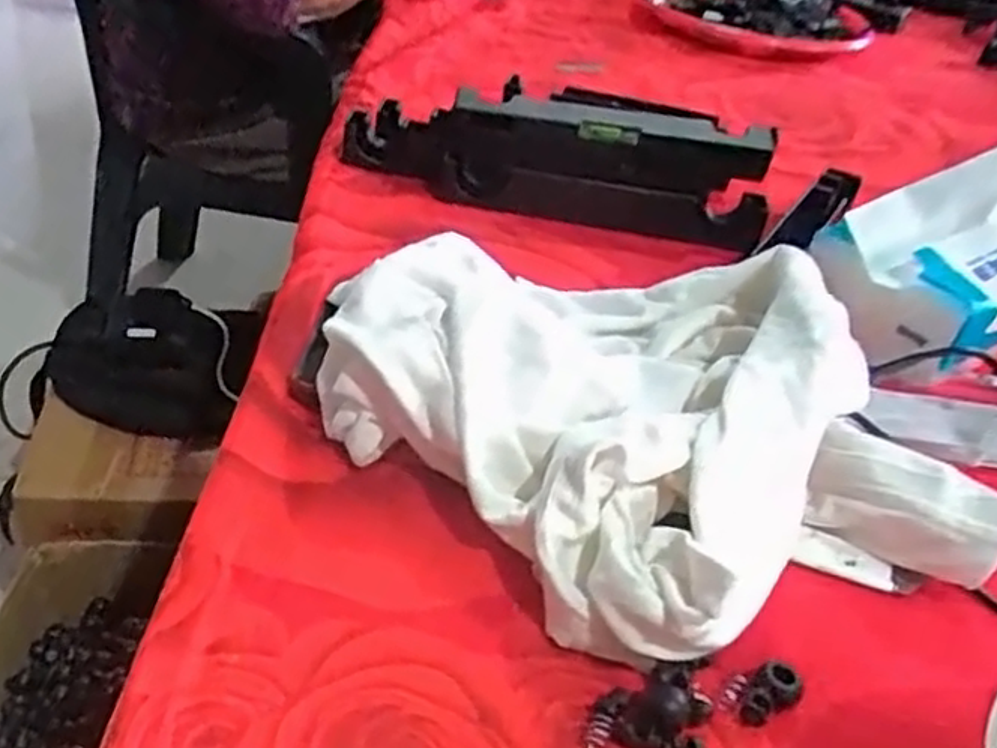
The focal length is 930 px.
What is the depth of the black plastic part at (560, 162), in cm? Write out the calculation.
Edge pixels: (343, 129), (768, 201)
Real span: about 27.5 cm
Apparent span = sqrt((768 - 343)^2 + (201 - 129)^2) = 431 px
Distance from the camera = focal length * real span / apparent span = 930 * 27.5 / 431 = 59.3 cm
